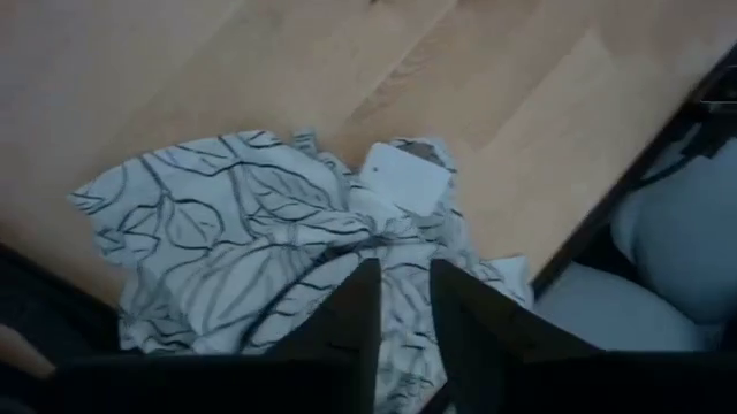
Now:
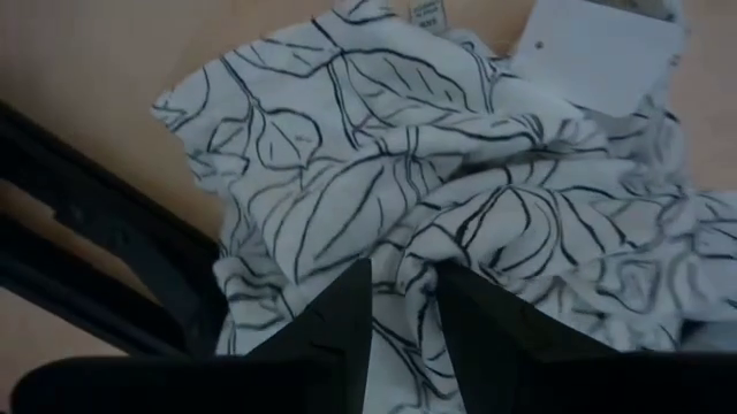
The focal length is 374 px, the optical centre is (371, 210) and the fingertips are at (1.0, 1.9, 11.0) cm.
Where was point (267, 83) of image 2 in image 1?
[178, 178]
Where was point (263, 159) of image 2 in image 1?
[172, 239]
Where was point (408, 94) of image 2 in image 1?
[289, 195]
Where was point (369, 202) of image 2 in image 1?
[261, 279]
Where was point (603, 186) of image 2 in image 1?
[419, 262]
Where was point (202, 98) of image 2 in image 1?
[118, 188]
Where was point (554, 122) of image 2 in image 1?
[382, 221]
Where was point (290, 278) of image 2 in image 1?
[200, 334]
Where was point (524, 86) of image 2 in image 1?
[367, 194]
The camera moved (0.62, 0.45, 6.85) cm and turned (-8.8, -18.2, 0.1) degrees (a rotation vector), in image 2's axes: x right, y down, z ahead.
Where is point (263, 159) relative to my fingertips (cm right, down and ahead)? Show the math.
Match in image 1: (172, 239)
Lens distortion: small
With the camera's turn undone = (172, 239) rotated by (8.8, 18.2, -0.1) degrees = (306, 181)
Shift in x = 306 − 263 = 43 px
Pixels from centre = 306 − 371 = -65 px
Depth = (focal length × move right − pixels from centre × move ahead) ÷ shift = (374 × 0.62 − (-65) × 6.85) ÷ 43 = (231.88 − (-445.25)) ÷ 43 = 677.13 ÷ 43 = 15.7 cm
Right of the camera = (x − centre x) × depth ÷ focal length = (263 − 371) × 15.7 ÷ 374 = -4.5 cm
Down from the camera = (y − centre y) × depth ÷ focal length = (159 − 210) × 15.7 ÷ 374 = -2.1 cm
Offset = (right, down, depth) − fingertips = (-4.5, -2.1, 15.7) − (1.0, 1.9, 11.0) = (-5.5, -4.0, 4.7) cm
Between the fingers? no
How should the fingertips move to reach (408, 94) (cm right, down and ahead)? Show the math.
Match in image 1: (289, 195)
Lens distortion: small
With the camera's turn undone = (289, 195) rotated by (8.8, 18.2, -0.1) degrees = (409, 137)
Shift in y = 137 − 94 = 43 px
Pixels from centre = 137 − 210 = -73 px
Depth = (focal length × move down − pixels from centre × move ahead) ÷ shift = (374 × 0.45 − (-73) × 6.85) ÷ 43 = (168.3 − (-500.05)) ÷ 43 = 668.35 ÷ 43 = 15.5 cm
Right of the camera = (x − centre x) × depth ÷ focal length = (408 − 371) × 15.5 ÷ 374 = 1.5 cm
Down from the camera = (y − centre y) × depth ÷ focal length = (94 − 210) × 15.5 ÷ 374 = -4.8 cm
Offset = (right, down, depth) − fingertips = (1.5, -4.8, 15.5) − (1.0, 1.9, 11.0) = (0.5, -6.7, 4.5) cm
Between the fingers? no
